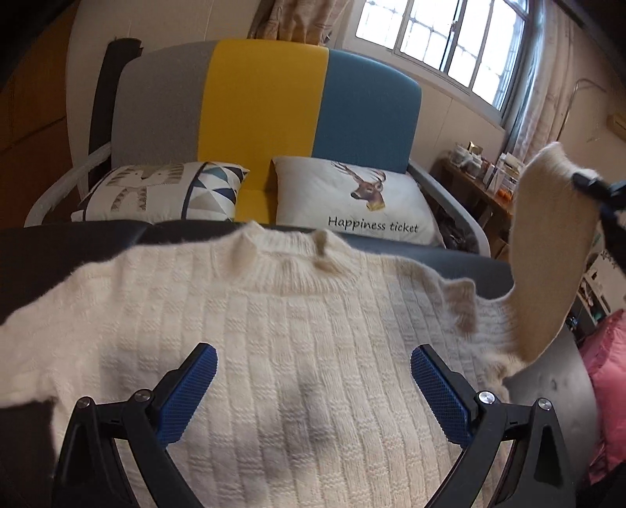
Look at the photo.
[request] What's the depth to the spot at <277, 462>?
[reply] 13.1 centimeters
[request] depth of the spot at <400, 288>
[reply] 28.2 centimeters
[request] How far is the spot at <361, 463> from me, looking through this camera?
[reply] 14.0 centimeters
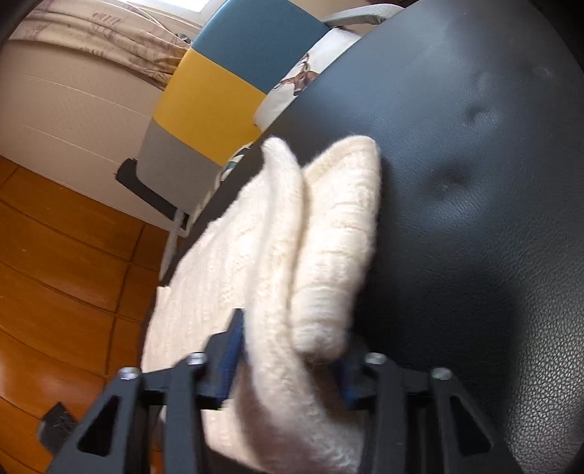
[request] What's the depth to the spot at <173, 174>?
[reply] 103.8 centimeters
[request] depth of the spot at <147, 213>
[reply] 152.3 centimeters
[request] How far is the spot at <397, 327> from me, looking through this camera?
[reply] 10.1 centimeters
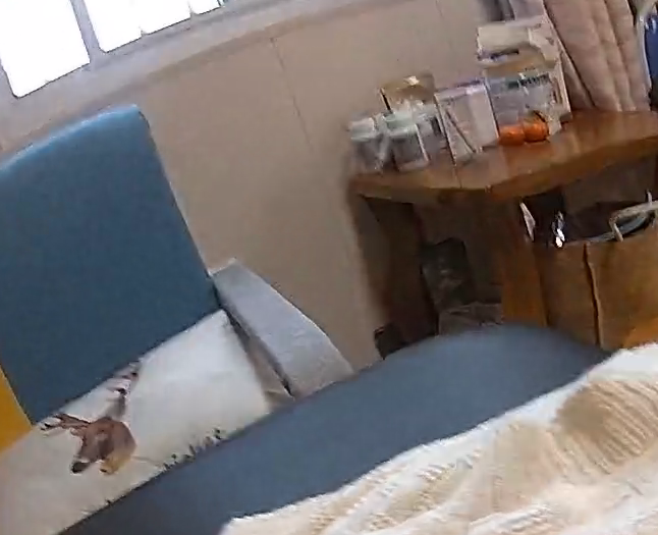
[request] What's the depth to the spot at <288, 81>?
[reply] 133.0 centimeters
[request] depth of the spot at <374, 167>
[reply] 128.0 centimeters
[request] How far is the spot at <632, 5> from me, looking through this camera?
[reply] 129.4 centimeters
